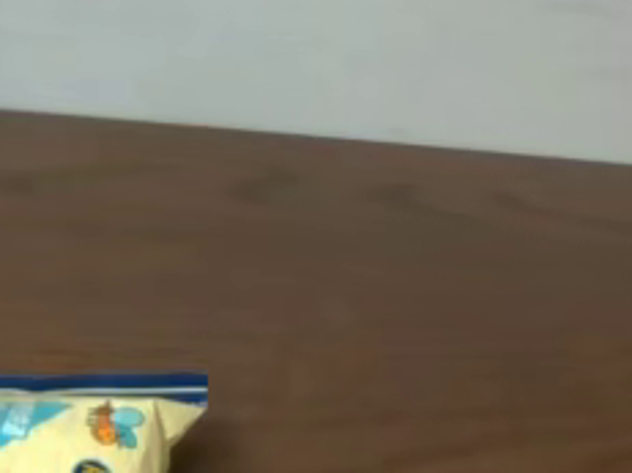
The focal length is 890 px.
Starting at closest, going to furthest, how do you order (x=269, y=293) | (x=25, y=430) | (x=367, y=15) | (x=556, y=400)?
(x=25, y=430)
(x=556, y=400)
(x=269, y=293)
(x=367, y=15)

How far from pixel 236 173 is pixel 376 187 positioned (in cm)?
8.6

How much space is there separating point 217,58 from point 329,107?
80 millimetres

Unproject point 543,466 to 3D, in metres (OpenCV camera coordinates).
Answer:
(0.091, 0.092, 0.345)

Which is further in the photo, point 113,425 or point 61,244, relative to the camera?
point 61,244

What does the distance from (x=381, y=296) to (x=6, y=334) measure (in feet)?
0.574

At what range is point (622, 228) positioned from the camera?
0.534m

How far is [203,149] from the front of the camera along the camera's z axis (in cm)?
57.4

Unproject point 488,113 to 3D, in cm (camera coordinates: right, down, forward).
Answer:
(11.9, -8.4, 60.6)

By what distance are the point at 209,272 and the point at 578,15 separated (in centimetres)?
30.6

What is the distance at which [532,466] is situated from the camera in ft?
1.132

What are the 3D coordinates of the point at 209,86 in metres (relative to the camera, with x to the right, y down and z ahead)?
(-0.069, -0.098, 0.593)

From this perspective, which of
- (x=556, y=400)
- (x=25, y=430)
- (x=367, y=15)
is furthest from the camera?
(x=367, y=15)

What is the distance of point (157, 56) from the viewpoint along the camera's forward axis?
0.584 m

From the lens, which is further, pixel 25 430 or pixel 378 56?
pixel 378 56

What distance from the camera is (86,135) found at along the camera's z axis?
57.3 cm

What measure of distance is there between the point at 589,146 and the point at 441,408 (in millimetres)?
316

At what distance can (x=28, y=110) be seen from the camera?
599 mm

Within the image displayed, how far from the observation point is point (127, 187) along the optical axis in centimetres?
51.9

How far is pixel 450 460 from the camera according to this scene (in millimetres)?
344

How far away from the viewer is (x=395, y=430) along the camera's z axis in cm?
35.6

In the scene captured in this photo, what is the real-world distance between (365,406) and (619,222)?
0.833 feet

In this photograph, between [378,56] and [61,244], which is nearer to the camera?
[61,244]
